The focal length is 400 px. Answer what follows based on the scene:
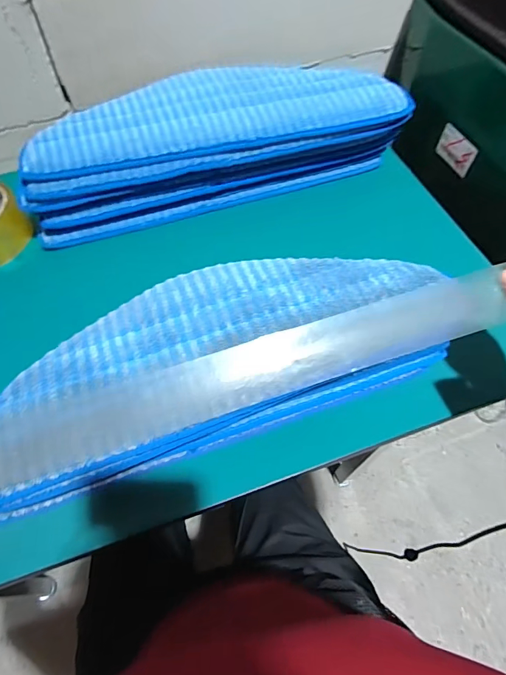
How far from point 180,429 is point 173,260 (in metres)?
0.438

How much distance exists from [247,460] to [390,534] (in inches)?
31.38

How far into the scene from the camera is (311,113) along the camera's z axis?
0.564 metres

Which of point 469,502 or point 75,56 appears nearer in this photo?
point 75,56

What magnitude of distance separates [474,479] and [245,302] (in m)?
1.033

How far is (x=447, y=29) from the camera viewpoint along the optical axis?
0.644 meters

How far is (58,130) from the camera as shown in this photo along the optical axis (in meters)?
0.532

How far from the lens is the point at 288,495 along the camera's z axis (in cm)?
60.9

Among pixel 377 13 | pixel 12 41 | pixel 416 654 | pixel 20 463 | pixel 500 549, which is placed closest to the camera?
pixel 416 654

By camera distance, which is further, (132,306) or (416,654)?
(132,306)

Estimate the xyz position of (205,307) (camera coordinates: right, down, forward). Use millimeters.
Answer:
(-49, -28, 406)

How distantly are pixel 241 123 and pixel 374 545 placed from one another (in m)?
1.003

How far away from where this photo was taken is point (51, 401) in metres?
0.344

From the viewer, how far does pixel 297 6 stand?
682 millimetres

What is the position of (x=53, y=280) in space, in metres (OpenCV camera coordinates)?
(-0.305, -0.085, 0.610)

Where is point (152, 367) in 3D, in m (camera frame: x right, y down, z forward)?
(-0.094, 0.030, 0.369)

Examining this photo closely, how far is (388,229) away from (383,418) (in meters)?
0.365

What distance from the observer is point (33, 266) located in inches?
22.94

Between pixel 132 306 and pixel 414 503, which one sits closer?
pixel 132 306

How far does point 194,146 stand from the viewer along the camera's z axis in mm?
533

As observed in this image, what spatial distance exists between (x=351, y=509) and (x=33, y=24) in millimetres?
1146

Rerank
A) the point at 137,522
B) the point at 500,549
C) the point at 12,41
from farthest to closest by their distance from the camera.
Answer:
the point at 500,549 > the point at 12,41 > the point at 137,522

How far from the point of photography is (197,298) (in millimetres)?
411
